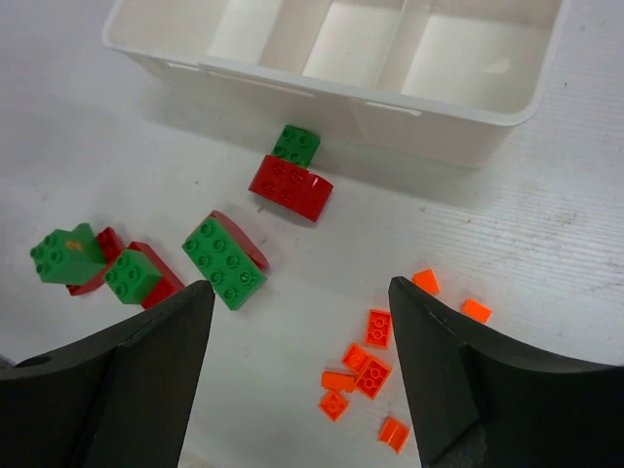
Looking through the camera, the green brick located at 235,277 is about 262 mm away.
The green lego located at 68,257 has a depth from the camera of 298 mm.
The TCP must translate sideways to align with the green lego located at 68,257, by 186 mm left.
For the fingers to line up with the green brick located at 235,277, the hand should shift 48 mm left.
